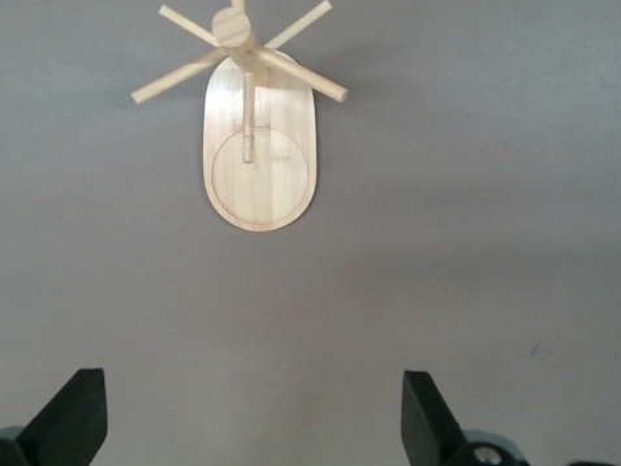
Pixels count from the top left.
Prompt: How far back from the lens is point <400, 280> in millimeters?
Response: 653

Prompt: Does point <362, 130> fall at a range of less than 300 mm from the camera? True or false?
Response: false

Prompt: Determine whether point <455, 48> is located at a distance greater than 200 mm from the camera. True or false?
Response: true

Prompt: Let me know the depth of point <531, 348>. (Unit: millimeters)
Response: 678

